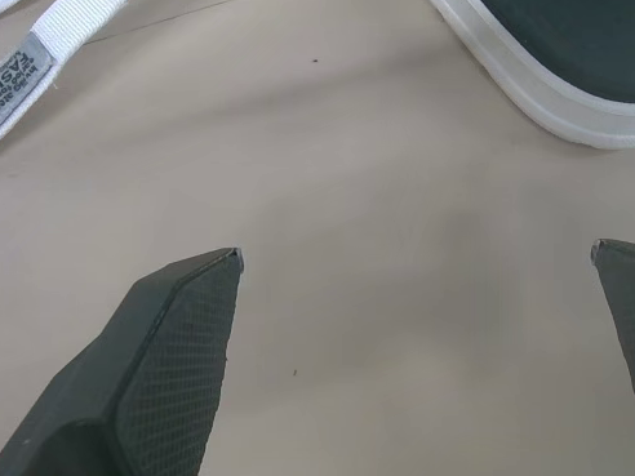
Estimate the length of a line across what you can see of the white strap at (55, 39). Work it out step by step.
Real size: about 1.5 cm
Edge pixels: (37, 22), (72, 55)
Size in the image = sqrt((72 - 37)^2 + (55 - 22)^2) = 48 px
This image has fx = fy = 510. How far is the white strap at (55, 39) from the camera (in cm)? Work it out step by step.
Depth = focal length * real size / size in the image = 510 * 1.5 / 48 = 15.9 cm
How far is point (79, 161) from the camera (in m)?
0.162
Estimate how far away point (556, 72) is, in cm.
14.3
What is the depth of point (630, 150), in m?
0.155
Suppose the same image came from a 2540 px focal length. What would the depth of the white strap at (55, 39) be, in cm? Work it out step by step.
Depth = focal length * real size / size in the image = 2540 * 1.5 / 48 = 79.4 cm
